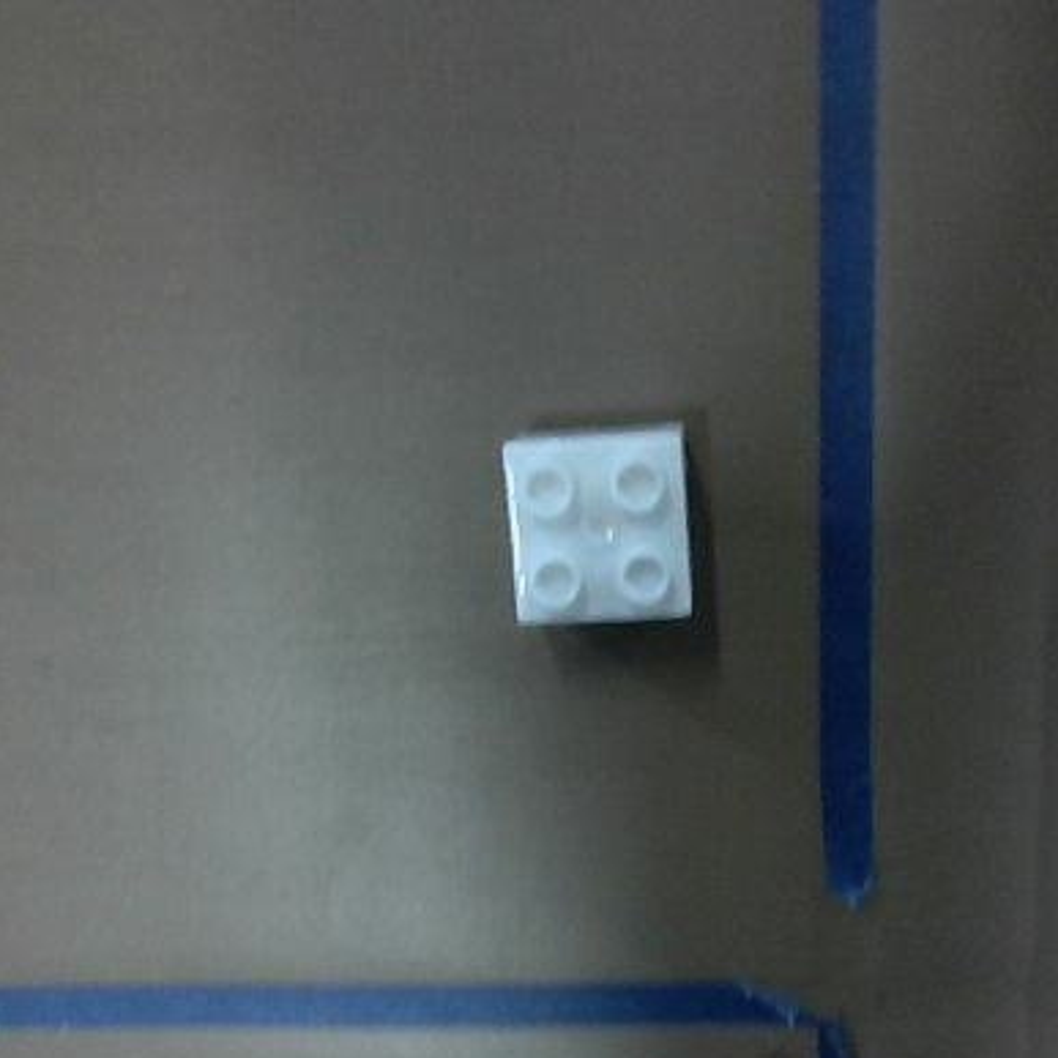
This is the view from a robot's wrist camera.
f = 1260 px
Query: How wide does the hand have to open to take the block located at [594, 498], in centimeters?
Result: approx. 3.3 cm
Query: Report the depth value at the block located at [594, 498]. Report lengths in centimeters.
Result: approx. 23.4 cm
